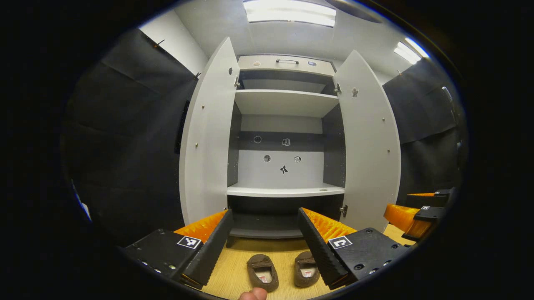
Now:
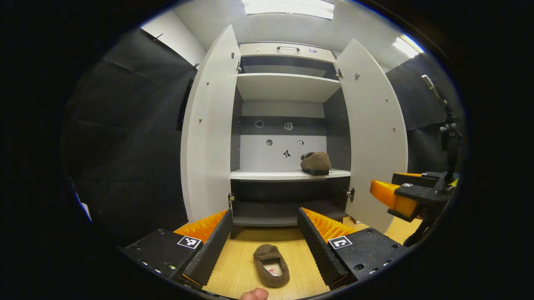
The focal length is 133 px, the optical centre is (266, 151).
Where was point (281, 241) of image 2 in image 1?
[273, 252]
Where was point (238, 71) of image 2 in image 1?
[237, 86]
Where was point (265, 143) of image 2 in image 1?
[262, 159]
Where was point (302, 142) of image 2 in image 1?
[299, 158]
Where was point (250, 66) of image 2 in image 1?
[249, 81]
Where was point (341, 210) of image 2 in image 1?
hidden
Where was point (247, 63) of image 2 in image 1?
[246, 77]
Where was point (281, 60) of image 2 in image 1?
[280, 74]
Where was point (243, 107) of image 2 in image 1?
[241, 122]
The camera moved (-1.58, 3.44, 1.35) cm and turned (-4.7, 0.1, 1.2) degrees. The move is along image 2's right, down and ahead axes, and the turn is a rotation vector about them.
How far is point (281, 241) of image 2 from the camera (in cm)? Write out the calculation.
Match in image 1: (273, 252)
Lens distortion: too large to triangulate
Estimated depth ≈ 40.1 cm
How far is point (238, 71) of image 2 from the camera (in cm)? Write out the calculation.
Match in image 1: (237, 86)
Lens distortion: too large to triangulate
Estimated depth ≈ 48.4 cm
